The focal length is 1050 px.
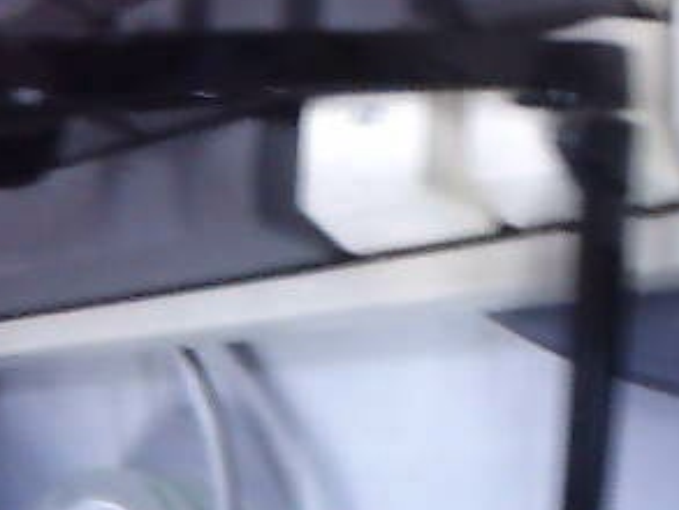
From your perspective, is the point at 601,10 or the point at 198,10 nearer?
the point at 601,10

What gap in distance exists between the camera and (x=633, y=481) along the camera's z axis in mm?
132

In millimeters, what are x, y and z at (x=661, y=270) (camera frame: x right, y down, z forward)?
(32, 1, 103)

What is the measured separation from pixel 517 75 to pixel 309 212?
0.130ft

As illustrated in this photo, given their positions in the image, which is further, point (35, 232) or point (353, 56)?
point (35, 232)

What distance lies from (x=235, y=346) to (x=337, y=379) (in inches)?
0.96

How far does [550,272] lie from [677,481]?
37 millimetres

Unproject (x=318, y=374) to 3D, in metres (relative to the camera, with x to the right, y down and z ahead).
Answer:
(-0.003, 0.019, 0.173)

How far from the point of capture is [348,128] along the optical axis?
0.406ft

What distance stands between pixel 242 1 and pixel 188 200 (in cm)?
2.6

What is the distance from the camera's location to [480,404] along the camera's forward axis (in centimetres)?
15.1

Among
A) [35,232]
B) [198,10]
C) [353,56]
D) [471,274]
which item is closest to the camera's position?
[353,56]

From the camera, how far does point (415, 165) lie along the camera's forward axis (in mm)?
118

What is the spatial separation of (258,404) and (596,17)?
0.321 feet

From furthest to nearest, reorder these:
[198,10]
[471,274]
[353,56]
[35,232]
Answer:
[35,232]
[198,10]
[471,274]
[353,56]

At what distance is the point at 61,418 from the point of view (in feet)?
0.69

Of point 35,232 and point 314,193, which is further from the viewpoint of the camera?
point 35,232

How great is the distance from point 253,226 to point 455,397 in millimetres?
41

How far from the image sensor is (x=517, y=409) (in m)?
0.15

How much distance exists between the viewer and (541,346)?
5.63 inches

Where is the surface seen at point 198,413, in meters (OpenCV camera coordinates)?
(-0.024, 0.027, 0.184)

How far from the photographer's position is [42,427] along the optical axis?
21.5cm

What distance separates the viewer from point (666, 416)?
131 mm
